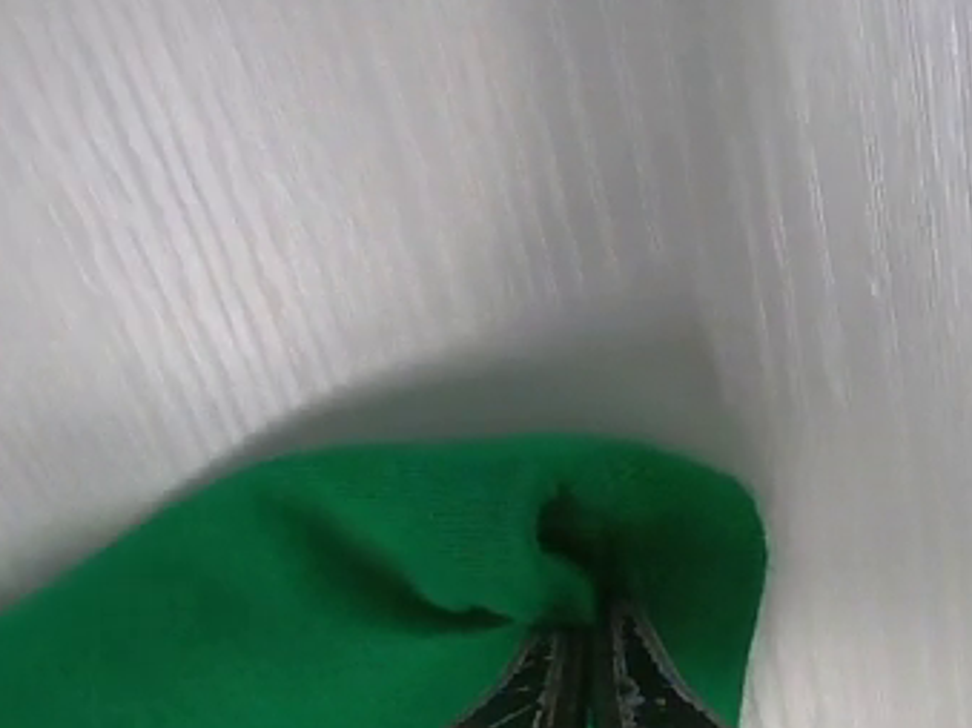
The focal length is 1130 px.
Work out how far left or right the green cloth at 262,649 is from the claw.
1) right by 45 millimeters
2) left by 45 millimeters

2)

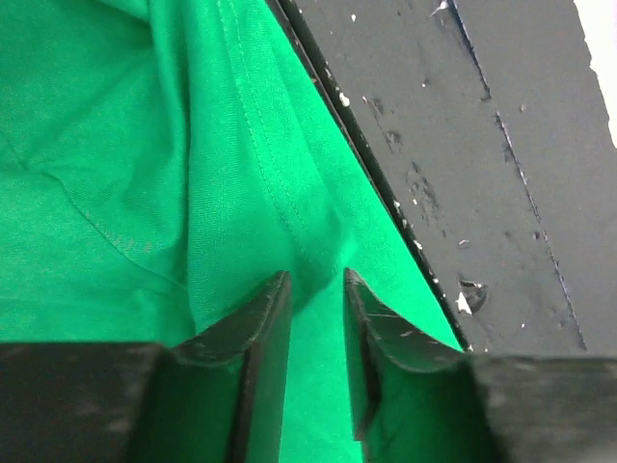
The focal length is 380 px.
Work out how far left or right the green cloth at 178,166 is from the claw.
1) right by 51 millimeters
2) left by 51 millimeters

2)

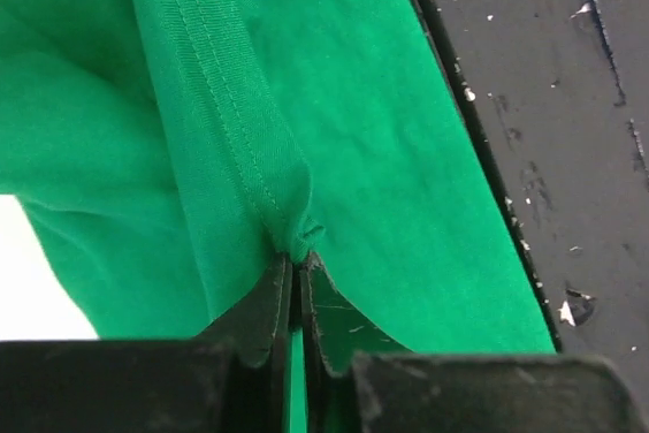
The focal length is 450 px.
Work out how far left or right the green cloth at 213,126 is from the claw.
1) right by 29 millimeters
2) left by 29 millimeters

2)

